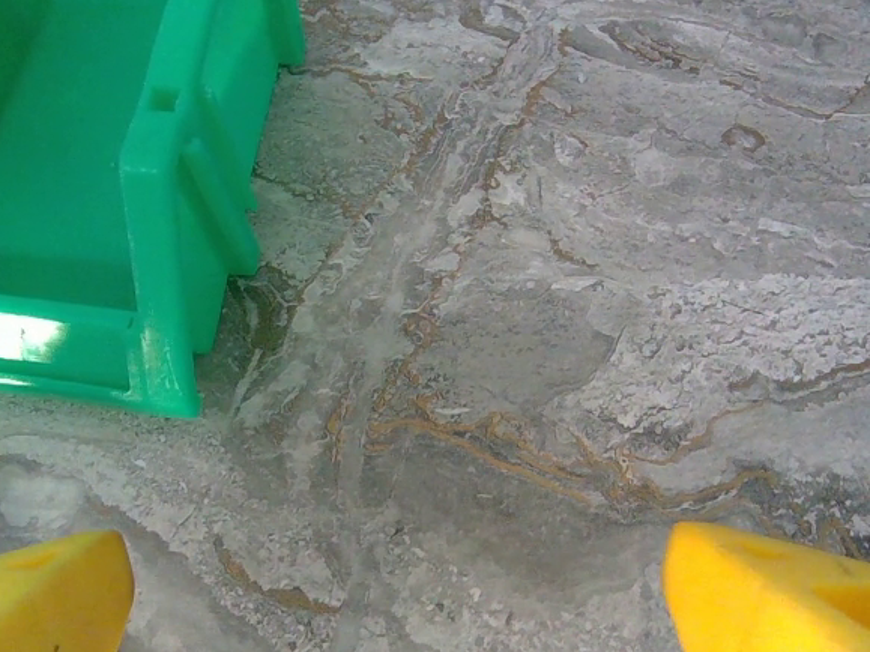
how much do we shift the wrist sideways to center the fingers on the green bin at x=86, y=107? 11.5 cm to the left.
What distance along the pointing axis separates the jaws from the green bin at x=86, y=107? The green bin at x=86, y=107: 16.5 cm.
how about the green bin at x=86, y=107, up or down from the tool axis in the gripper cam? Up, as the camera sees it.
